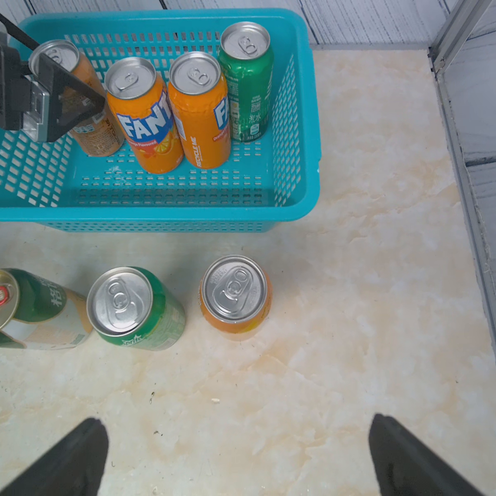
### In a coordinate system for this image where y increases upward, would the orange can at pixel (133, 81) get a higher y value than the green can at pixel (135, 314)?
Yes

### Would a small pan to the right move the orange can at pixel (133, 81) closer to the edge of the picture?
Yes

